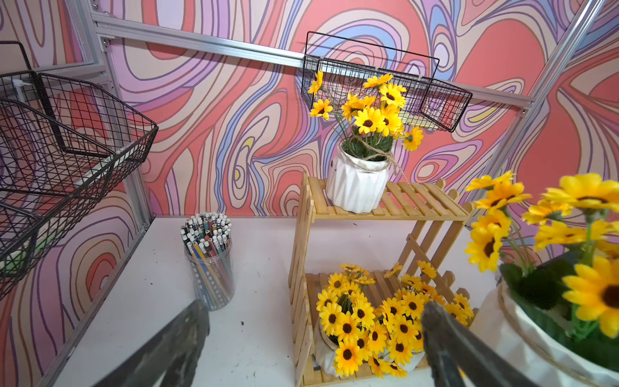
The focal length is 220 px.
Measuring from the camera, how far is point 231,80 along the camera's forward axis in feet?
1.793

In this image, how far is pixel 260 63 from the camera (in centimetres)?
54.1

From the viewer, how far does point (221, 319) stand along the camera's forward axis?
44.7 cm

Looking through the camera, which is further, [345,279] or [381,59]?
[381,59]

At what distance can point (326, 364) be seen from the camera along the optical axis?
367 millimetres

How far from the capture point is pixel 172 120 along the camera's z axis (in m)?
0.564

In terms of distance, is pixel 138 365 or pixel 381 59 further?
pixel 381 59

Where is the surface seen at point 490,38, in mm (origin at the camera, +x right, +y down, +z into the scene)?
(511, -406, 613)

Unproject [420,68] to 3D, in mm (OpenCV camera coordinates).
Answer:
(316, -329, 623)

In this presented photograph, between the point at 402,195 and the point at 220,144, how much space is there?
0.499 m

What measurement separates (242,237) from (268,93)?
0.390 metres

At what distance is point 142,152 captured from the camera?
1.211 feet

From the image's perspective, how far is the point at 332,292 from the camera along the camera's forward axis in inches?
12.85

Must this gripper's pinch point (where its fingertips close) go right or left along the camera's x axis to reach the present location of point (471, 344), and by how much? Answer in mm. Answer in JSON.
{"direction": "right", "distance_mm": 51}

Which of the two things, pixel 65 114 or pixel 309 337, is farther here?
pixel 65 114

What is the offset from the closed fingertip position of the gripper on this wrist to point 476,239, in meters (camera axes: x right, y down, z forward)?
(0.147, -0.010, 0.096)

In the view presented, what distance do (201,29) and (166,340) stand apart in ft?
1.960

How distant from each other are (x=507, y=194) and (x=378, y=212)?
17.5cm

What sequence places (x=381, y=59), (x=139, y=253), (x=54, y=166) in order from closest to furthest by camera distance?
(x=54, y=166)
(x=139, y=253)
(x=381, y=59)

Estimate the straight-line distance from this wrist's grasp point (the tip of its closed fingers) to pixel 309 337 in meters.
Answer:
0.262

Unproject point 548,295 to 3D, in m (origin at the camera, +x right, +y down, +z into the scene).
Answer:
(0.186, 0.077, 0.169)

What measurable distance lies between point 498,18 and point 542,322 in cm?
76.9

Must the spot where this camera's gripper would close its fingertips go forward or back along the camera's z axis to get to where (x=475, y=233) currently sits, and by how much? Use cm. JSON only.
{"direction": "forward", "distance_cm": 9.8}

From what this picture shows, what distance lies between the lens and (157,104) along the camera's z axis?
53.9 cm

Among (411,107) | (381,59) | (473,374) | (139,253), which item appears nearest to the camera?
(473,374)

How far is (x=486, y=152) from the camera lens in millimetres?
816

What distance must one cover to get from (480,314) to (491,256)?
0.254 ft
